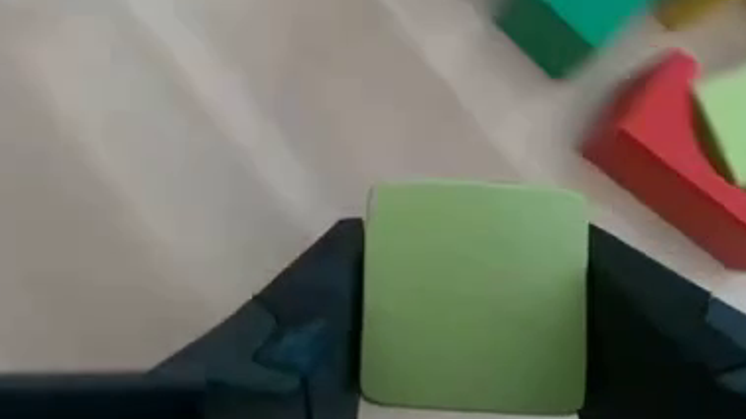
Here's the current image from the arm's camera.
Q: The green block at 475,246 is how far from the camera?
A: About 8.3 cm.
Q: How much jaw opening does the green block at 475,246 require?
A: About 2.9 cm.
